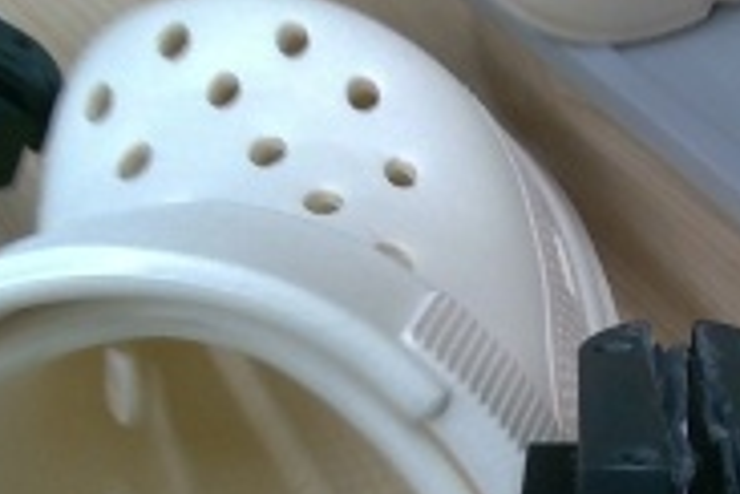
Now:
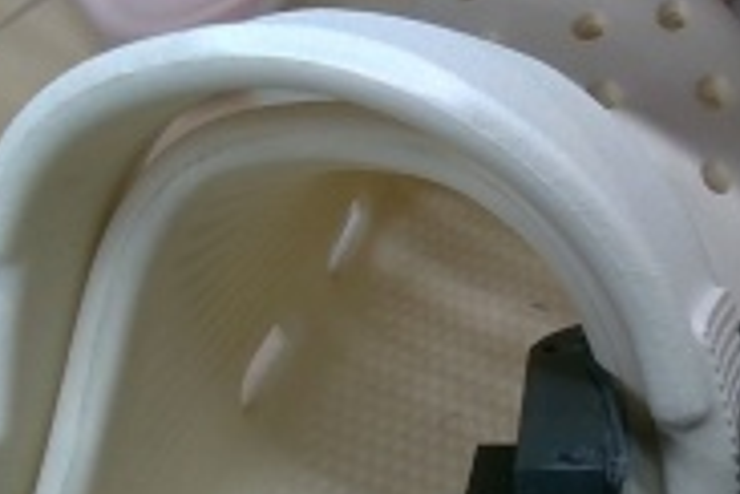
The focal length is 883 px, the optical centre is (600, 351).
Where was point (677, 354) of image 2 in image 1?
moved
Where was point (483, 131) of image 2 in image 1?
moved
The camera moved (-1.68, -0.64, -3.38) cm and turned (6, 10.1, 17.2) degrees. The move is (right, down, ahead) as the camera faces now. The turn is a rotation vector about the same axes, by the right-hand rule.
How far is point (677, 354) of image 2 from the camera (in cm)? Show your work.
In image 1: it moved, so can't triangulate
Estimated depth ≈ 8.7 cm
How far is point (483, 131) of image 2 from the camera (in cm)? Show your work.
In image 1: it moved, so can't triangulate
Estimated depth ≈ 8.3 cm
